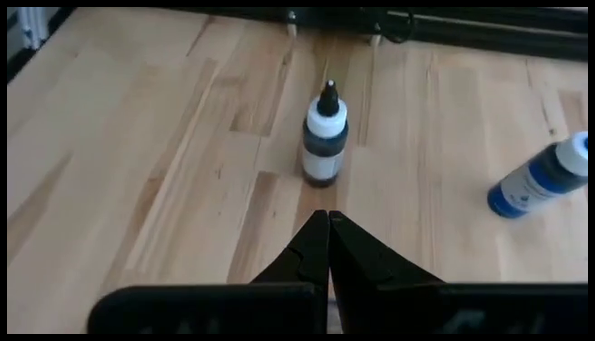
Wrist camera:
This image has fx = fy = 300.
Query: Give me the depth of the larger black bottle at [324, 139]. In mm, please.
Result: About 210 millimetres.
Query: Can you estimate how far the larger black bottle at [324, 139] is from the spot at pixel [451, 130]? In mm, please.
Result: About 176 millimetres.
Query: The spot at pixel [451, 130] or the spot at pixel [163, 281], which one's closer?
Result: The spot at pixel [163, 281].
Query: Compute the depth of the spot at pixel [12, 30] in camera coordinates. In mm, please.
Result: About 353 millimetres.
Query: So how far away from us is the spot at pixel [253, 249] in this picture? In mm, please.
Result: About 252 millimetres.
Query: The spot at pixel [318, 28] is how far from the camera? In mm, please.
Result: About 386 millimetres.
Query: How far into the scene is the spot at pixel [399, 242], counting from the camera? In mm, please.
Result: About 255 millimetres.
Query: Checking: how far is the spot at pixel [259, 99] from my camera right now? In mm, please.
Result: About 328 millimetres.
